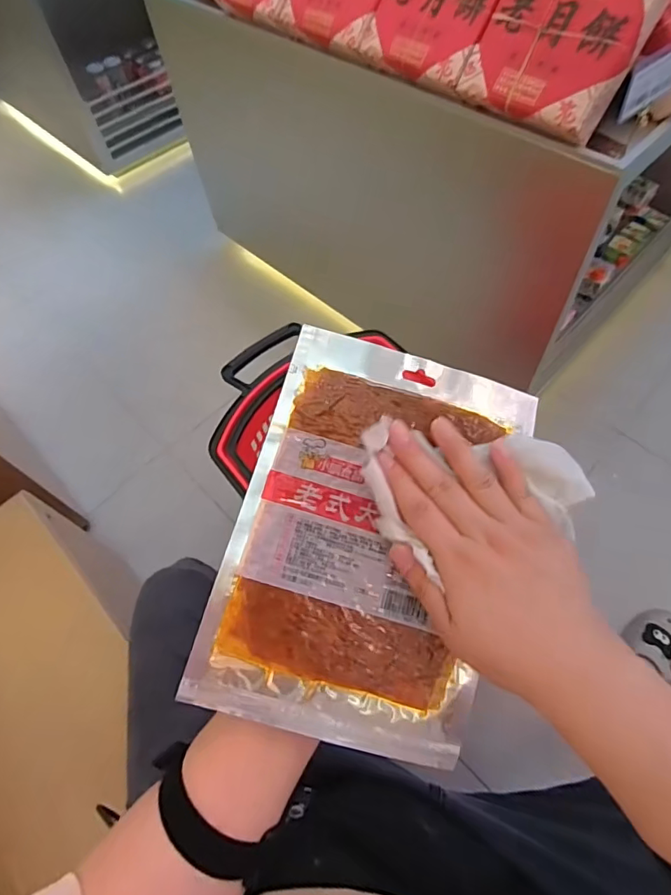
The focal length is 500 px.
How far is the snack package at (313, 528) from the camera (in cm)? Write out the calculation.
Opposite edges: (419, 357), (313, 738)
True span ~ 26.1 cm
Span in the image = sqrt((419 - 313)**2 + (738 - 357)**2) = 395 px
Distance = focal length * true span / span in the image = 500 * 26.1 / 395 = 33.0 cm
